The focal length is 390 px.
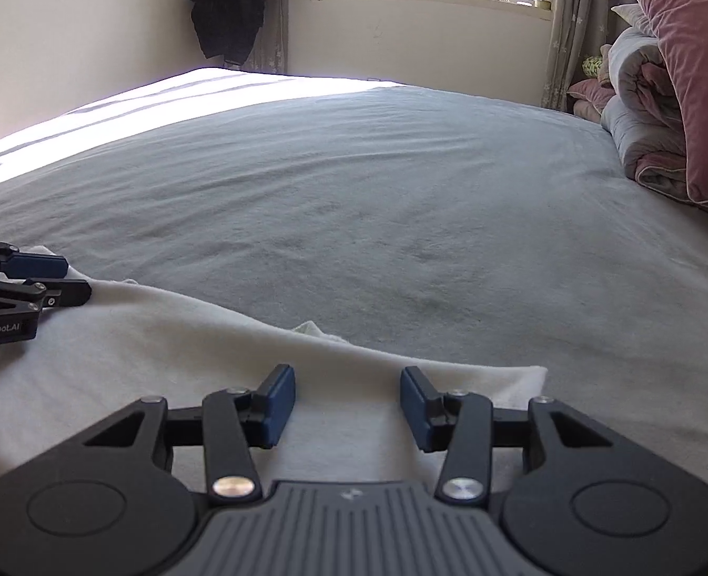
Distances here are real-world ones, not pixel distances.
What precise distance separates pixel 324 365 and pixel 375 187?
10.90 inches

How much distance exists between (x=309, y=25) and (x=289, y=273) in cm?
245.1

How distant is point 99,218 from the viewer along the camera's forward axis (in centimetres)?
32.5

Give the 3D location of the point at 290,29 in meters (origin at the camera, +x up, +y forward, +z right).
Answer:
(1.669, 2.110, -0.407)

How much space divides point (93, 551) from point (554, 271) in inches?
12.32

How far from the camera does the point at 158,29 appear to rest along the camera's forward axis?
164.5cm

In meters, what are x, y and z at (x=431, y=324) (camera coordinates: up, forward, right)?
(-0.021, 0.228, 0.046)

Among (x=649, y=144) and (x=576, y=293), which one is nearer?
(x=576, y=293)

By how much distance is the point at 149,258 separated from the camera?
0.892 ft

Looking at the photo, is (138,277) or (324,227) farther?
(324,227)

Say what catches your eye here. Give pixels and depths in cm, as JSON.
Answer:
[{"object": "garment", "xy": [161, 331], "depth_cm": 16.3}]

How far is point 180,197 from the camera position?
1.199 feet

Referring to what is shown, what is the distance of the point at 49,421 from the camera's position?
120 mm

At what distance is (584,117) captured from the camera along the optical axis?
4.535 ft

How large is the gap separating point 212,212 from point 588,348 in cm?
32.3

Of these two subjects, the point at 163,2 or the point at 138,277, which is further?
the point at 163,2

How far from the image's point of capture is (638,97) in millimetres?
492

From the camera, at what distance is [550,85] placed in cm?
163.1
